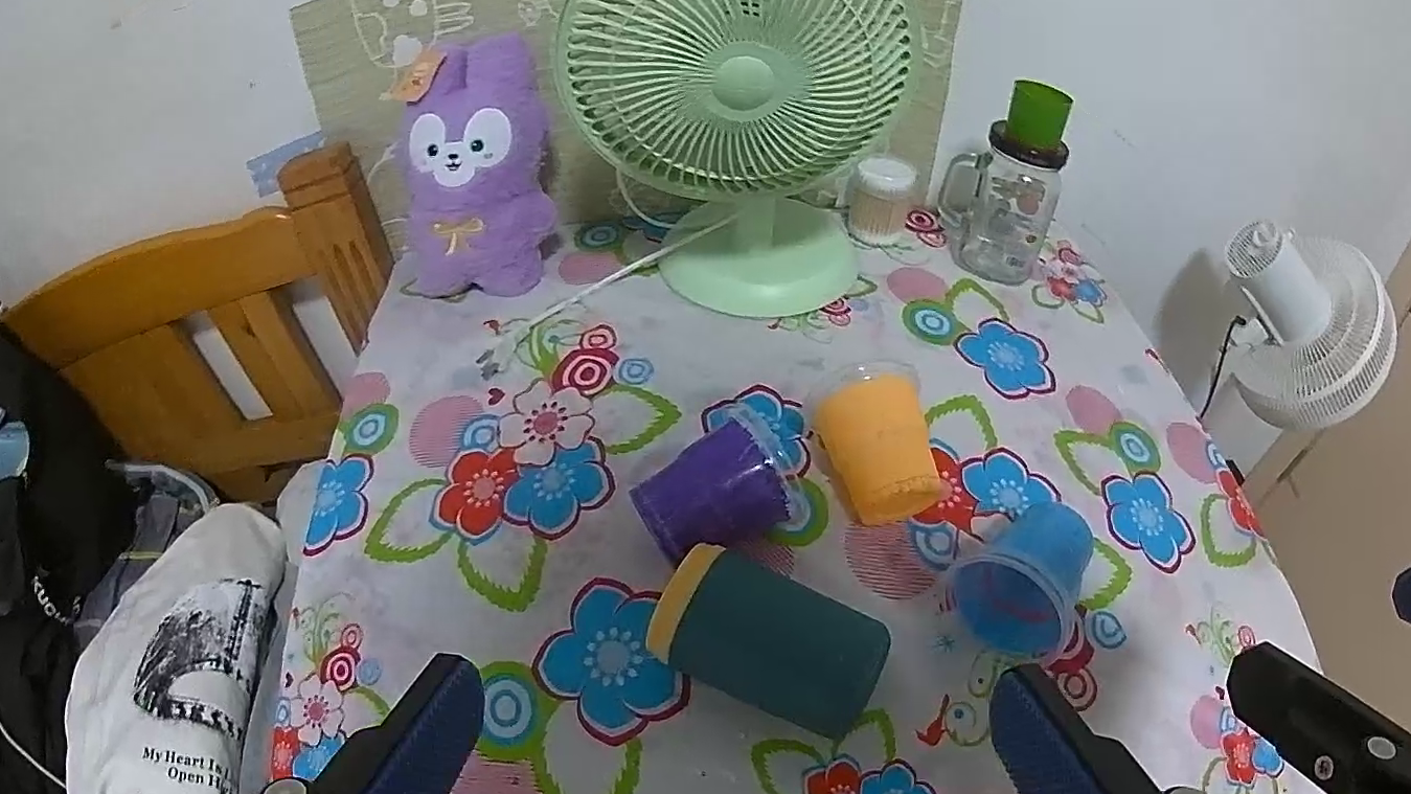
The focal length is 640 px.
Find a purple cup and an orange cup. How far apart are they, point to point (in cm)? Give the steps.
Purple cup: at (713, 488), depth: about 33.9 cm
Orange cup: at (881, 446), depth: about 36.1 cm
Offset in the image plane: about 9.7 cm
Depth offset = 36.1 - 33.9 = 2.2 cm
Distance = sqrt(offset in the image plane^2 + depth offset^2) = sqrt(9.7^2 + 2.2^2) = 9.9 cm
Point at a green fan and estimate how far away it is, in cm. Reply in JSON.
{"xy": [740, 95], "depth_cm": 31.7}
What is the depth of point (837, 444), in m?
0.378
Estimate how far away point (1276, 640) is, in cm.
33.2
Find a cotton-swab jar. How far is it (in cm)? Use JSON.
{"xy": [883, 200], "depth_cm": 53.9}
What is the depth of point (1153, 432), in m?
0.446
